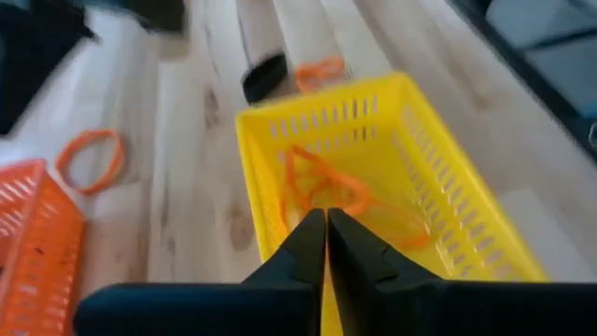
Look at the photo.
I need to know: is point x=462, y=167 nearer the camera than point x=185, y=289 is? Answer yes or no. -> no
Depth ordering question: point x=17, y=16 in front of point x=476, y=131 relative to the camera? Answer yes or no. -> yes
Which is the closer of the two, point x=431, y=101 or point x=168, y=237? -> point x=168, y=237
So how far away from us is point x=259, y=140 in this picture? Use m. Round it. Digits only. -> 0.20
